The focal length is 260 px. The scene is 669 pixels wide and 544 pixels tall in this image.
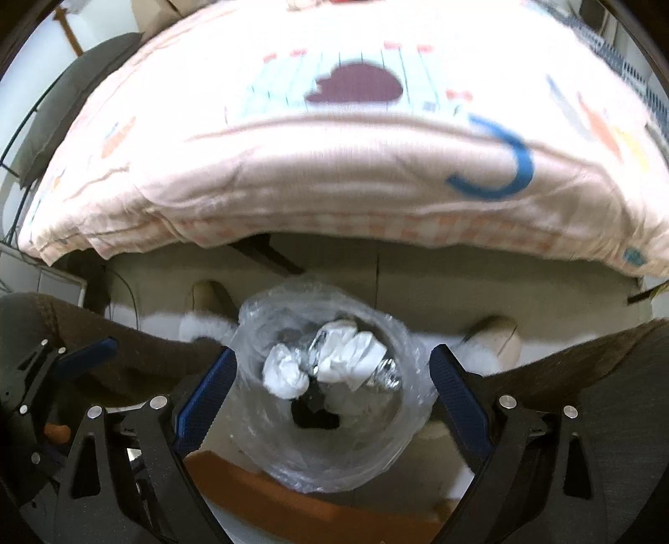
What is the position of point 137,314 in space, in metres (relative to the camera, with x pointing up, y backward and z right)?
(-0.095, -0.551, -0.518)

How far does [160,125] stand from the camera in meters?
0.124

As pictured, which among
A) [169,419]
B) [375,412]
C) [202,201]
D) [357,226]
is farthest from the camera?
[375,412]

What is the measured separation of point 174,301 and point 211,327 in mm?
215

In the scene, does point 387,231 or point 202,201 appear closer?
point 202,201

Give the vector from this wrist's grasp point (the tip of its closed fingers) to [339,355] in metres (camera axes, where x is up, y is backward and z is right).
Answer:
(-0.075, -0.237, 0.014)

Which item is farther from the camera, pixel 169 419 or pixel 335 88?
pixel 335 88

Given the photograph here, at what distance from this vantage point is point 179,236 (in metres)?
0.159

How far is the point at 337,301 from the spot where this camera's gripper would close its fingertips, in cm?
16.8

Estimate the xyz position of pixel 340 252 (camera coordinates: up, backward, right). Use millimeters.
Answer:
(53, -508, 23)

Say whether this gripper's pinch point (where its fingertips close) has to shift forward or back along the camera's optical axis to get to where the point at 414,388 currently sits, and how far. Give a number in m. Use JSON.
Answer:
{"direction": "forward", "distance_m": 0.138}

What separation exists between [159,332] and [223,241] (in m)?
0.525

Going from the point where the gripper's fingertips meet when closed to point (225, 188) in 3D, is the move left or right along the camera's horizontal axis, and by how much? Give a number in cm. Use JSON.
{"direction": "left", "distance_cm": 5.1}

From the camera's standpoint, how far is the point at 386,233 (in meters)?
0.145

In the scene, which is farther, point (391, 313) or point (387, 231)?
point (391, 313)

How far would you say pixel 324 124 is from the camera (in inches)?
3.66

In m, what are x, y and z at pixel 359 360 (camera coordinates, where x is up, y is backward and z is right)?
(-0.118, -0.359, 0.044)

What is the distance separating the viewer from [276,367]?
352 millimetres

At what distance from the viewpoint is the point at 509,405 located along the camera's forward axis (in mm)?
61

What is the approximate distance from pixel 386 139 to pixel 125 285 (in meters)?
0.794

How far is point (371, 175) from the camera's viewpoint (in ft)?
0.331

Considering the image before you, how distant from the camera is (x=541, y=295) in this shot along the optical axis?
386 millimetres

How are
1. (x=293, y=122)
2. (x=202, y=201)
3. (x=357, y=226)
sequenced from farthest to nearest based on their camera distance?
(x=357, y=226)
(x=202, y=201)
(x=293, y=122)

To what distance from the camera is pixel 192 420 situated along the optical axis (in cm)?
6.7

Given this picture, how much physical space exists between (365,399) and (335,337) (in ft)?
0.382

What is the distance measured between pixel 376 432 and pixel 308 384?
131mm
